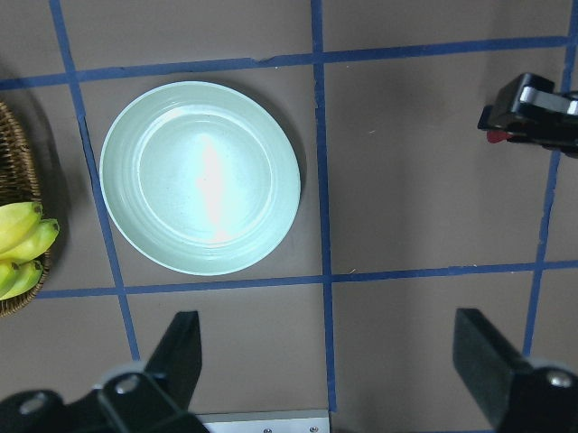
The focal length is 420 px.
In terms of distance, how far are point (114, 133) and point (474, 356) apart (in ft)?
1.234

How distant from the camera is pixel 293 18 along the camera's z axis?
0.388 meters

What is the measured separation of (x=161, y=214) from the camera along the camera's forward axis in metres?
0.446

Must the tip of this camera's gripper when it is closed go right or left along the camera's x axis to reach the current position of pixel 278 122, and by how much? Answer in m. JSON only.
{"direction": "left", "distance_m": 0.029}

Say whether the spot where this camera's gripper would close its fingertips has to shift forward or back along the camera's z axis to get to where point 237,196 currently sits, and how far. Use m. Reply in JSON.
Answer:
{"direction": "forward", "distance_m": 0.280}

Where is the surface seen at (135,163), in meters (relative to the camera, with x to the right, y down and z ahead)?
(-0.161, -0.052, 0.425)

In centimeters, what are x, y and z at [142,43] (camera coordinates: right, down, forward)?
(-14.5, -16.1, 39.6)

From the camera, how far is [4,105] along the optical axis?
1.268 feet

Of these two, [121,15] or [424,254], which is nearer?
[121,15]

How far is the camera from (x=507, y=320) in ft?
1.641

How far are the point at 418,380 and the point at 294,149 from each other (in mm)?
332

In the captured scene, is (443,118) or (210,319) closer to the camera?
(443,118)

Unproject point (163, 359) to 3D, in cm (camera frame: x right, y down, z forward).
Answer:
(-3.5, 3.8, 11.2)

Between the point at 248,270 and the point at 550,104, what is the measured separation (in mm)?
328

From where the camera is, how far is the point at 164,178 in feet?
1.421

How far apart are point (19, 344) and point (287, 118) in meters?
0.428

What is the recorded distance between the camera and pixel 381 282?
0.483 m

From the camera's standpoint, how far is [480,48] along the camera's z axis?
39.6cm

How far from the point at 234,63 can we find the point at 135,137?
121 mm

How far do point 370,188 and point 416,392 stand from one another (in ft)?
0.926

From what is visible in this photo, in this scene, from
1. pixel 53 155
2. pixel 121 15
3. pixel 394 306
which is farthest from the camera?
pixel 394 306

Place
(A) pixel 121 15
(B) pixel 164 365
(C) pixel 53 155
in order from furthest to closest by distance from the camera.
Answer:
(C) pixel 53 155, (A) pixel 121 15, (B) pixel 164 365

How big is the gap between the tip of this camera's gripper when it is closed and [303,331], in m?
0.361

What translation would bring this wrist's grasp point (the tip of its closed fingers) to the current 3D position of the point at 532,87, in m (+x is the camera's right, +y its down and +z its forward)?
(0.141, -0.122, 0.113)

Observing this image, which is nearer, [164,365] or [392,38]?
[164,365]

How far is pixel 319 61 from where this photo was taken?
40.1 cm

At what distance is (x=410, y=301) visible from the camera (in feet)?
1.613
